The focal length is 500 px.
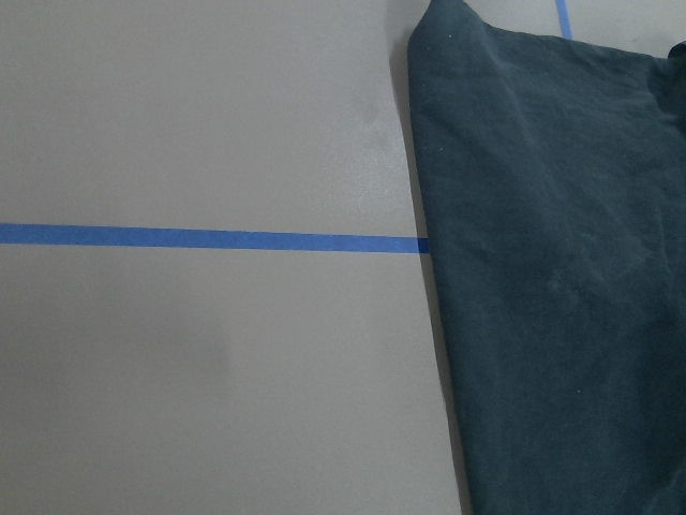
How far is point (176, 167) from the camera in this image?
27.0 cm

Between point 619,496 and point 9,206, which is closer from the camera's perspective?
point 9,206

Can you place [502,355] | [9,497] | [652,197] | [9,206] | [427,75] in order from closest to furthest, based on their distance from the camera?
1. [9,497]
2. [9,206]
3. [502,355]
4. [427,75]
5. [652,197]

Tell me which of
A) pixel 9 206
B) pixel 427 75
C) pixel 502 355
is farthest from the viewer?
pixel 427 75

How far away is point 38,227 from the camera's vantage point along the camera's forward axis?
0.24m

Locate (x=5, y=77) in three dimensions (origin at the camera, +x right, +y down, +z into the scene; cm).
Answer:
(-17.2, -9.3, 25.3)

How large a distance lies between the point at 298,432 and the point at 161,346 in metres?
0.08

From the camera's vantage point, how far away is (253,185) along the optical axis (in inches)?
11.06

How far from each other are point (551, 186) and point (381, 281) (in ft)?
0.44

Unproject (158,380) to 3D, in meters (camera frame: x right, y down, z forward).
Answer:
(-0.090, 0.058, 0.242)

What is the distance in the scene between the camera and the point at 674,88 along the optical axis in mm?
414

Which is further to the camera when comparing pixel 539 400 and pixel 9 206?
pixel 539 400

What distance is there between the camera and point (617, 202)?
34.5cm

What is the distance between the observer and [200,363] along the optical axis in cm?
25.0

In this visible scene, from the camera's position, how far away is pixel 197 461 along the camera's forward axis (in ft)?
0.78

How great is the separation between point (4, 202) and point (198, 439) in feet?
0.48

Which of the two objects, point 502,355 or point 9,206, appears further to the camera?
point 502,355

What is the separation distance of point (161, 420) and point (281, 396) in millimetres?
59

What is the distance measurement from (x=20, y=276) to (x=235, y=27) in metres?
0.18

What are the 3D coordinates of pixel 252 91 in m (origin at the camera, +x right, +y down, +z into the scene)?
(-0.054, -0.099, 0.294)

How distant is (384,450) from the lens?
269 millimetres

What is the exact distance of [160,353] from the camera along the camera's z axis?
0.24m

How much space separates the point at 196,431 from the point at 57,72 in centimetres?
20.0
